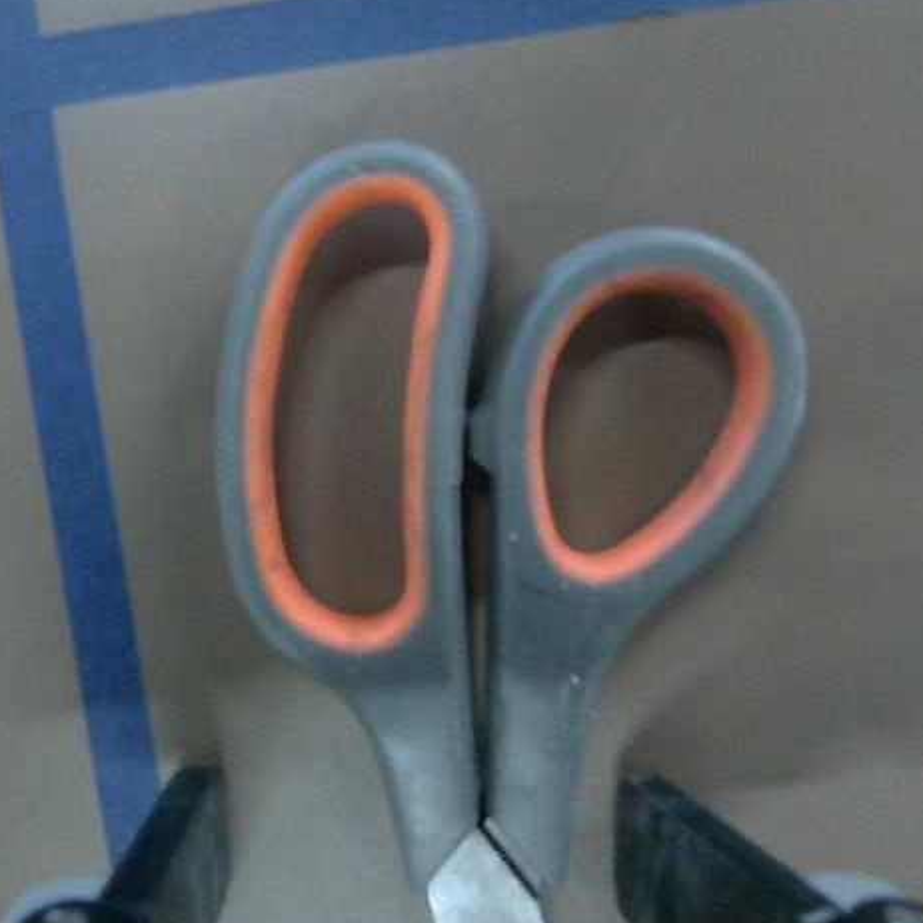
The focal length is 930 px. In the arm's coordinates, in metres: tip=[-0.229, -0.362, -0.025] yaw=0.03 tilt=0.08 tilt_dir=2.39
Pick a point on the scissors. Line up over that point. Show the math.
Scissors: pixel (480, 824)
Spot straight below the gripper: (418, 802)
Offset right in the picture ≈ 0.008 m
Offset up in the picture ≈ 0.008 m (as if seen from straight overhead; perspective puts the point's pixel below the landing spot)
Picture right, in the arm's axes = (cos(yaw), sin(yaw)) = (cos(0.03), sin(0.03)) = (1.000, 0.030)
Picture up, in the arm's axes = (-sin(yaw), cos(yaw)) = (-0.030, 1.000)
Move = offset right × picture right + offset up × picture up = 0.008 × (1.000, 0.030) + 0.008 × (-0.030, 1.000) = (0.008, 0.008) m
Target = tip + move = (-0.229, -0.362) + (0.008, 0.008) = (-0.221, -0.354) m
Length of the move = √(0.008² + 0.008²) = 0.011 m
Lined up already (within 0.02 m)? 0.011 < 0.02, so yes
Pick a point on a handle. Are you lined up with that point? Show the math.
Handle: pixel (396, 664)
Spot straight below the gripper: (418, 802)
Offset right in the picture ≈ -0.003 m
Offset up in the picture ≈ 0.032 m
Picture right, in the arm's axes = (cos(yaw), sin(yaw)) = (cos(0.03), sin(0.03)) = (1.000, 0.030)
Picture up, in the arm's axes = (-sin(yaw), cos(yaw)) = (-0.030, 1.000)
Move = offset right × picture right + offset up × picture up = -0.003 × (1.000, 0.030) + 0.032 × (-0.030, 1.000) = (-0.004, 0.032) m
Target = tip + move = (-0.229, -0.362) + (-0.004, 0.032) = (-0.233, -0.330) m
Length of the move = √((-0.004)² + 0.032²) = 0.032 m
Lined up (within 0.02 m)? 0.032 ≥ 0.02, so no
